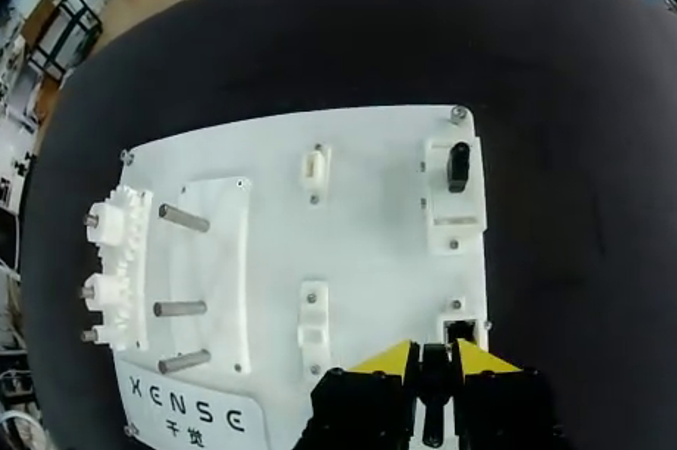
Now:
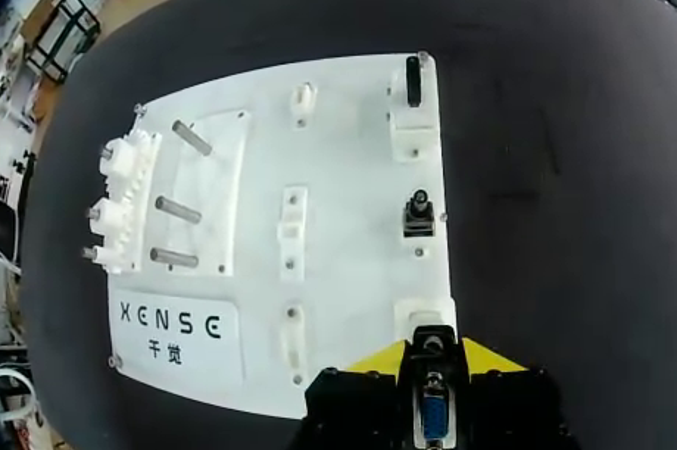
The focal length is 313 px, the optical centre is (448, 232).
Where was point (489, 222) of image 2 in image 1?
[532, 317]
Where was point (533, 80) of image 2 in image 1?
[579, 139]
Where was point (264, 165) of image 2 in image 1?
[273, 250]
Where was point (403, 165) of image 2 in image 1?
[441, 259]
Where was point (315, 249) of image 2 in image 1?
[343, 353]
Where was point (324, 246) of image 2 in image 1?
[353, 350]
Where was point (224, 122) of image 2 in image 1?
[222, 191]
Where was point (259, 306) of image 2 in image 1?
[285, 406]
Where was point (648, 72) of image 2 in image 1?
out of view
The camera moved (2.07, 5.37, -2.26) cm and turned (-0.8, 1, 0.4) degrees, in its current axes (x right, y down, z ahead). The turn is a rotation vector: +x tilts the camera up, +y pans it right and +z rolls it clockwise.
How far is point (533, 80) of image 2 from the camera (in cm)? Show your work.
In image 1: (579, 139)
Lens distortion: too large to triangulate
Depth: about 22.6 cm
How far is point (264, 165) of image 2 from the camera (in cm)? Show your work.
In image 1: (273, 250)
Lens distortion: too large to triangulate
Depth: about 18.0 cm
